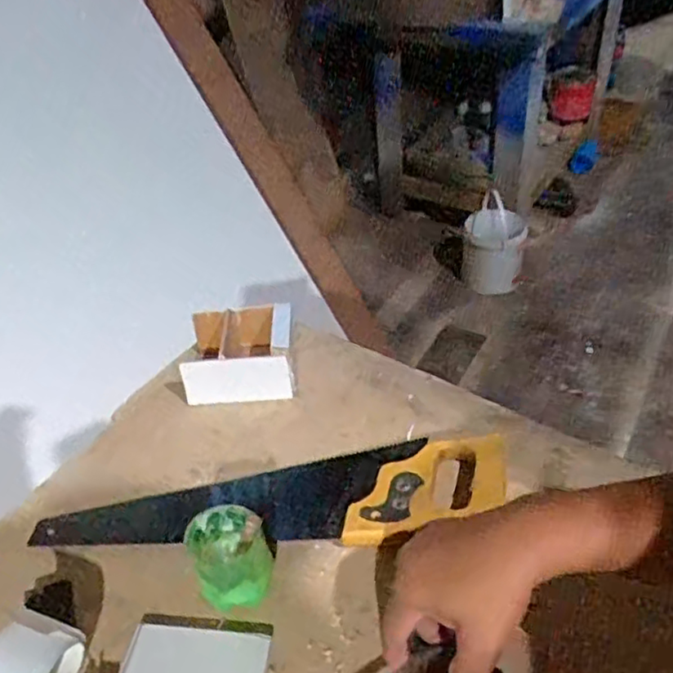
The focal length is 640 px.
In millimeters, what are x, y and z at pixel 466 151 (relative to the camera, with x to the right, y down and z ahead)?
(92, -131, 456)

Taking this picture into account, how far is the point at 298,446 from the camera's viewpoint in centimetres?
62.8

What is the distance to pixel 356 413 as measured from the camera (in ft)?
2.147

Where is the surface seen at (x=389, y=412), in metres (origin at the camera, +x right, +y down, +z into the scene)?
(0.053, 0.076, 0.647)

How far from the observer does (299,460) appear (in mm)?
618

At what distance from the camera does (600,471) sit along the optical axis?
22.76 inches

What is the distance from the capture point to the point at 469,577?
39.1 centimetres

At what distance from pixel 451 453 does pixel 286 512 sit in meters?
0.156

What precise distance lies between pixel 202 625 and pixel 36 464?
0.568 meters

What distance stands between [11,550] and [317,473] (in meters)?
0.276

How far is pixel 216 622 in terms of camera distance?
1.613 feet

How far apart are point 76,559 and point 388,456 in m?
0.282

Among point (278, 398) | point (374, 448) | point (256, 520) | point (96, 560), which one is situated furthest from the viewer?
point (278, 398)

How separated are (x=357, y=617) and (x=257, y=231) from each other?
979mm

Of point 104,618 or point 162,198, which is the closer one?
point 104,618

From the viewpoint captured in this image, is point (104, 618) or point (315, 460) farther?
point (315, 460)

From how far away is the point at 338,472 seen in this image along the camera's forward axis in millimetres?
590

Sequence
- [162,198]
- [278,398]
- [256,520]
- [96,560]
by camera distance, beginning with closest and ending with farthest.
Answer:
[256,520]
[96,560]
[278,398]
[162,198]

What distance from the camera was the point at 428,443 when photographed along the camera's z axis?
0.583 m

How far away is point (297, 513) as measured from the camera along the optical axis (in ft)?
1.812

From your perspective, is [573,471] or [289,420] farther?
[289,420]

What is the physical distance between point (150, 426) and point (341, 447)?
192mm

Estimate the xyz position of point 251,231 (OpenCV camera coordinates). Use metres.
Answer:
(-0.177, -0.220, 1.348)
